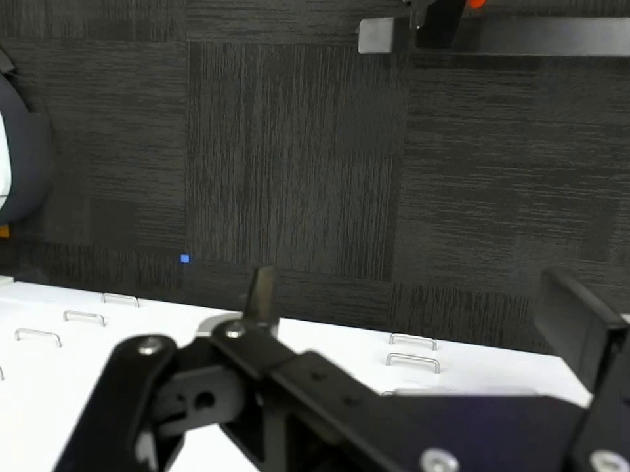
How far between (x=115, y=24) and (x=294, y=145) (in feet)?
2.040

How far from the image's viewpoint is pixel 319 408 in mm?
83

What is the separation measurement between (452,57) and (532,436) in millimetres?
1260

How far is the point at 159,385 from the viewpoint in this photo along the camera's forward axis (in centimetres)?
9.7

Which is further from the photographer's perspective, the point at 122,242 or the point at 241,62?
the point at 122,242

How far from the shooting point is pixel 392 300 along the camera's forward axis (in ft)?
4.449

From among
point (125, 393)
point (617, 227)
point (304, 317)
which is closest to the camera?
point (125, 393)

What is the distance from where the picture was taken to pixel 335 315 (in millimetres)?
1401

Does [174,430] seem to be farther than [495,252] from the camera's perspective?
No

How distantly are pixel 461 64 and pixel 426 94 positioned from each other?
10.9cm

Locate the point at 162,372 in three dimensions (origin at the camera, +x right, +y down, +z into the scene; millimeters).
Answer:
(-32, 28, 100)

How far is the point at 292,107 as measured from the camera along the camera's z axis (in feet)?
4.312

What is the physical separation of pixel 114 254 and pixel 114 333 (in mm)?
454

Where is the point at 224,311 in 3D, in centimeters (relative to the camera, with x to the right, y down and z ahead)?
(-26.0, 21.7, 138.0)

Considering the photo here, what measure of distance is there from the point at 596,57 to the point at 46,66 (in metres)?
1.500

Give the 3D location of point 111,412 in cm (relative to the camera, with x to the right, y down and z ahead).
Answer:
(-3.7, 3.2, 8.8)

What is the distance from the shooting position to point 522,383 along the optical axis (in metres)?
1.009

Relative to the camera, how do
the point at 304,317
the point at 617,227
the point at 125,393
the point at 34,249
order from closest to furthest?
the point at 125,393, the point at 617,227, the point at 304,317, the point at 34,249

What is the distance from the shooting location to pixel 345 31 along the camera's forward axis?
1.247 meters

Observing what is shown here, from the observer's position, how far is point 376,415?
0.265 ft

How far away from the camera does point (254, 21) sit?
1291 millimetres

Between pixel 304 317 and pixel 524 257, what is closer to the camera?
pixel 524 257

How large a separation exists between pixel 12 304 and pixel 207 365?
1.407 meters
